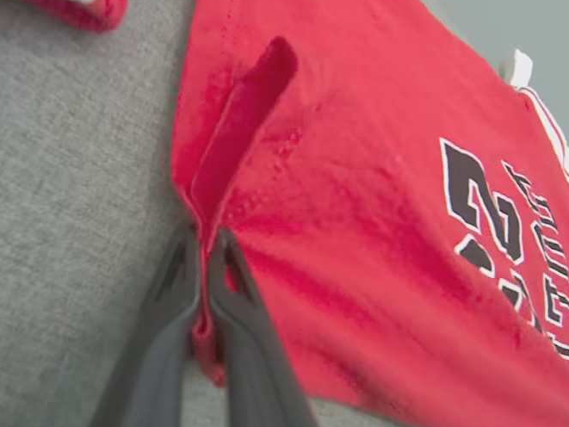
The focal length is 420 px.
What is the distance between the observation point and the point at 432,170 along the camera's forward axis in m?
0.211

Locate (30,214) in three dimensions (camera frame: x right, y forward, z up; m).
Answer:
(-0.055, 0.082, 0.000)

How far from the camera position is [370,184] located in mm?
156

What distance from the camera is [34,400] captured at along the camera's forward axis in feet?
0.251

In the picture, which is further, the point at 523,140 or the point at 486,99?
the point at 523,140

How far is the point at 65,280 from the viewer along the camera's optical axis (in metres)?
0.085

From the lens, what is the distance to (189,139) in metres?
0.115

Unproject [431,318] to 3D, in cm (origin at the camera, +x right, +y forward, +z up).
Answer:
(5.2, 16.4, -3.8)

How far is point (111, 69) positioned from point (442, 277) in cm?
14.4

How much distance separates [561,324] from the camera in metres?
0.277

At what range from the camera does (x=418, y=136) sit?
211mm

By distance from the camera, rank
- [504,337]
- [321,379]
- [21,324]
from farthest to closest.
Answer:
[504,337]
[321,379]
[21,324]

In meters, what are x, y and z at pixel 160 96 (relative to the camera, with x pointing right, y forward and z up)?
(-0.035, 0.114, 0.033)

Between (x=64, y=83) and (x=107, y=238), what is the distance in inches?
1.58

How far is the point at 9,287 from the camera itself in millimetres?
77

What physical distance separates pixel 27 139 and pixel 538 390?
226mm

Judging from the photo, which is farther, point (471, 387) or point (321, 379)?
point (471, 387)

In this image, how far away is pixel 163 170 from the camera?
0.109 m

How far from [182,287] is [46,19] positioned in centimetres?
7.6

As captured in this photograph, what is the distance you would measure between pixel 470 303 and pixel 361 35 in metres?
0.125

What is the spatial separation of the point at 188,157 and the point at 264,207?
0.088 feet

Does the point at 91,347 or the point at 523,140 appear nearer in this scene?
the point at 91,347

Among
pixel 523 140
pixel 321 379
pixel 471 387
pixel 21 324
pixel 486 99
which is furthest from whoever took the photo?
pixel 523 140
